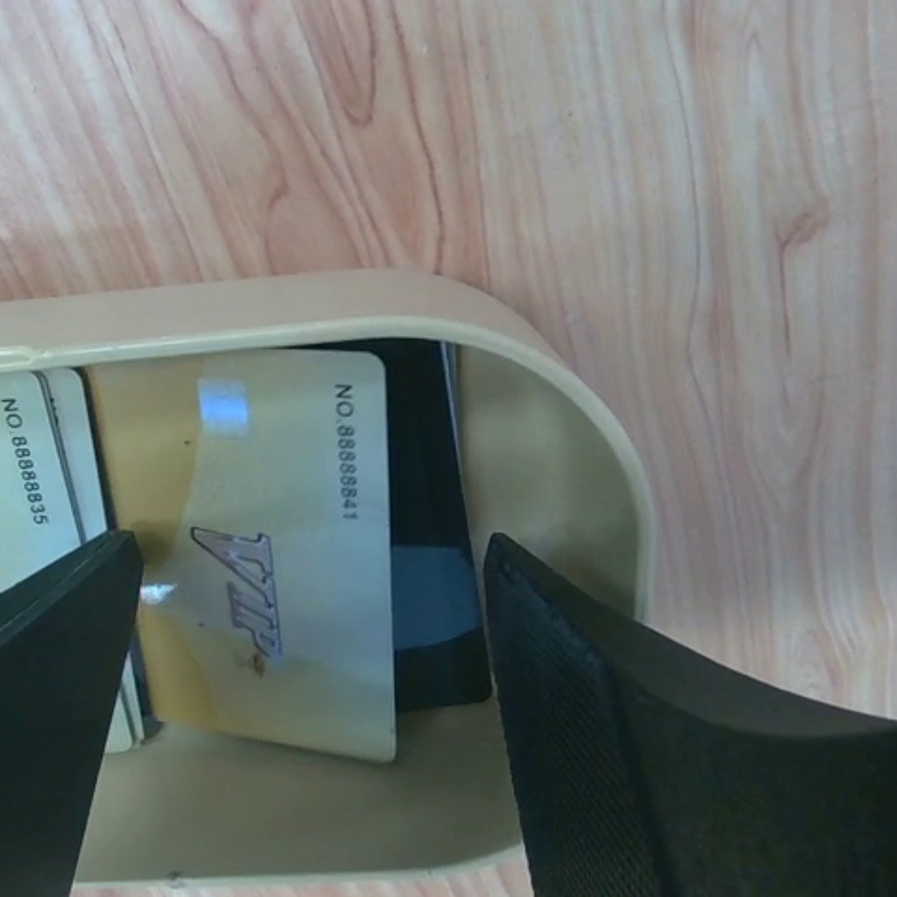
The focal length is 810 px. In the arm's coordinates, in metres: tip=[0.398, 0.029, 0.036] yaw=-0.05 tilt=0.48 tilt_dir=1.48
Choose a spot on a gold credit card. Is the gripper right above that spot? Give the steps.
Gold credit card: pixel (245, 430)
Spot straight below the gripper: (302, 549)
Offset right in the picture ~ -0.009 m
Offset up in the picture ~ 0.025 m
Picture right, in the arm's axes = (cos(yaw), sin(yaw)) = (cos(-0.05), sin(-0.05)) = (0.999, -0.050)
Picture up, in the arm's axes = (-sin(yaw), cos(yaw)) = (0.050, 0.999)
Move = offset right * picture right + offset up * picture up = -0.009 * (0.999, -0.050) + 0.025 * (0.050, 0.999) = (-0.008, 0.025) m
Target = tip + move = (0.398, 0.029) + (-0.008, 0.025) = (0.390, 0.054) m
Distance to move = sqrt((-0.008)**2 + 0.025**2) = 0.026 m
Lined up (within 0.02 m)? 0.026 >= 0.02, so no
